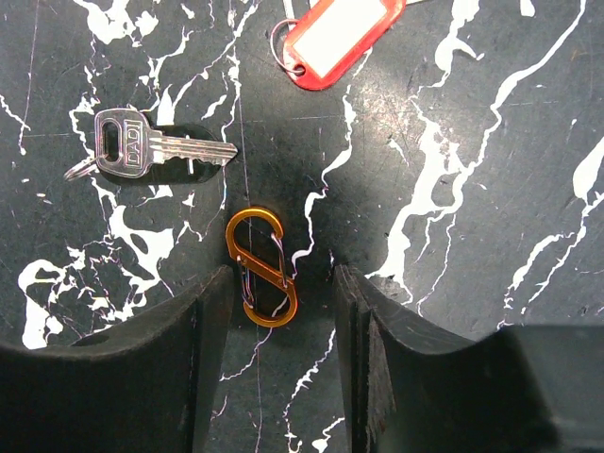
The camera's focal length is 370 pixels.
What is the Euclidean distance between the black marbled table near column 454, row 113 and pixel column 261, row 49 (millimeters)? Reply in plain English. -> Approximately 72 mm.
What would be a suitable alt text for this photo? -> A robot gripper reaches towards a small clip on a marbled surface, with a key and a key tag nearby.
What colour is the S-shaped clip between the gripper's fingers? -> The S-shaped clip is orange.
Pixel column 466, row 72 or pixel column 114, row 391: which one is nearer the camera? Reply in plain English. -> I'd say pixel column 114, row 391.
Camera-wise, pixel column 43, row 312 or the black marbled table near column 454, row 113, which is closer? Reply in plain English. -> The black marbled table near column 454, row 113 sits closer.
i need the depth for pixel column 261, row 49
Report lengths in millimeters. Reply in plain English. -> The depth is 129 mm.
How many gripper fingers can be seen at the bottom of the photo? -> Two gripper fingers can be seen.
